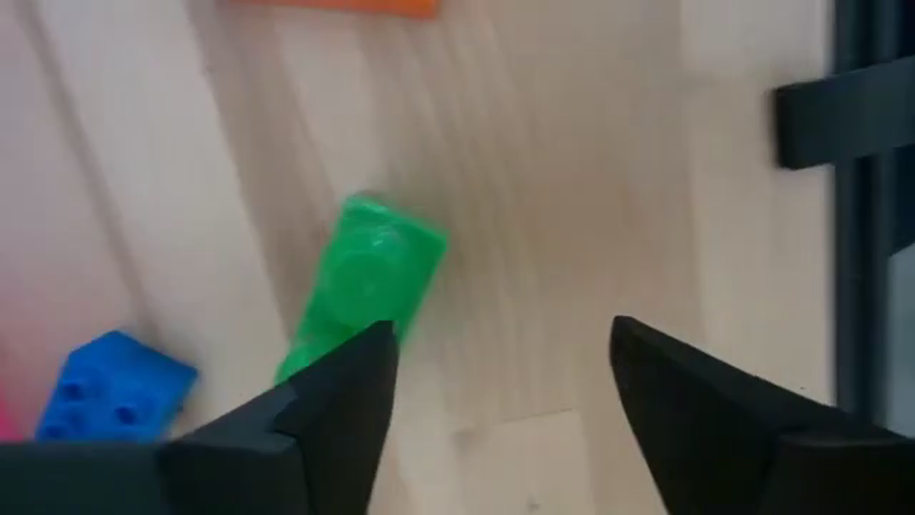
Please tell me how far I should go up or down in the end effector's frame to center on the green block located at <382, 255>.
up: 0.6 inches
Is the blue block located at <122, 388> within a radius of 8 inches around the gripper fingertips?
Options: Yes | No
Yes
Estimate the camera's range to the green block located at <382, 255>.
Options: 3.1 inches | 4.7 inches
4.7 inches
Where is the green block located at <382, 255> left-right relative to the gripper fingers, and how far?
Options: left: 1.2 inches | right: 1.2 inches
left: 1.2 inches
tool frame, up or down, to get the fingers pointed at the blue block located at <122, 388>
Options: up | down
down
